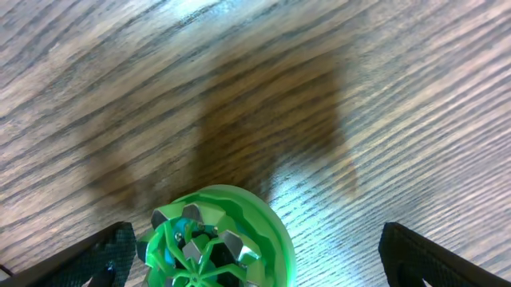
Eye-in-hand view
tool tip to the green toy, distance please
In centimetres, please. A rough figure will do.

2

